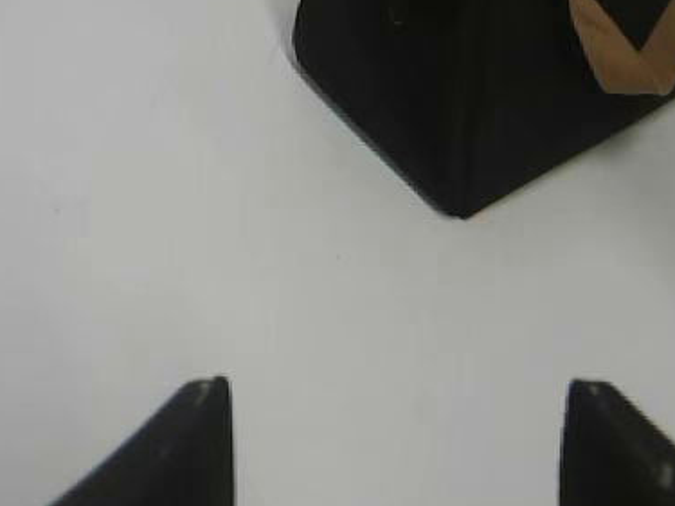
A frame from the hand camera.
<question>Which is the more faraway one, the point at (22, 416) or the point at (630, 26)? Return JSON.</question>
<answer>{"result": "point at (630, 26)"}</answer>
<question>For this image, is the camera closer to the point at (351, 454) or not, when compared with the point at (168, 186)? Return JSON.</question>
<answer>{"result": true}</answer>
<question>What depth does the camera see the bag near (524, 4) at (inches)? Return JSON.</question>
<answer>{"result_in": 15.2}</answer>
